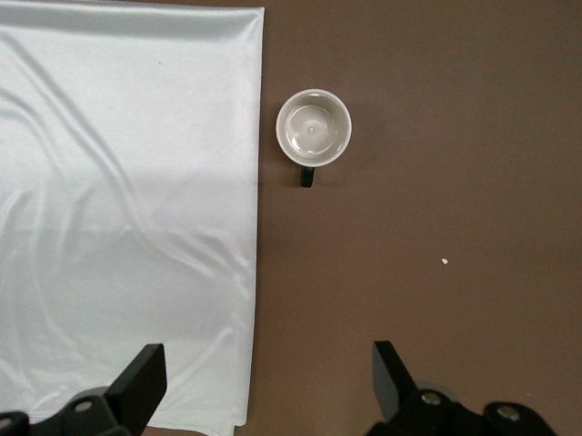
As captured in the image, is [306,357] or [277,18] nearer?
[277,18]

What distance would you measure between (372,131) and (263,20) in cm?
21.9

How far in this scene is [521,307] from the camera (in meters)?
0.576

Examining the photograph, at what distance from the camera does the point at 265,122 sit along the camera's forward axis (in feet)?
1.709

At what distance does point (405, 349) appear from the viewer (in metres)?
0.597

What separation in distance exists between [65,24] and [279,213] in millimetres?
406

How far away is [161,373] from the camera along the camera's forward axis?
0.145m

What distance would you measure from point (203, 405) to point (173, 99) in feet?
1.702

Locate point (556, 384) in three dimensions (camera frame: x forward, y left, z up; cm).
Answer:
(60.6, -45.8, -28.7)

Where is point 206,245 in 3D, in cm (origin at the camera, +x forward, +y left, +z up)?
(56.0, 13.7, -4.2)

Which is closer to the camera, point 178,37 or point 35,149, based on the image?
point 178,37

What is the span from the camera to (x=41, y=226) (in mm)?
558

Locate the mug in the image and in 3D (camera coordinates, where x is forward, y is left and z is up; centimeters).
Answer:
(314,126), at (51.8, -3.1, 13.7)

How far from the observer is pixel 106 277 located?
1.888ft

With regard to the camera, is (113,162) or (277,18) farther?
(113,162)

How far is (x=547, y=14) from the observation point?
1.577 ft

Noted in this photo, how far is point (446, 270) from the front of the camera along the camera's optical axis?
56.4 cm

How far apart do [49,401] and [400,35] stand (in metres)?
0.843
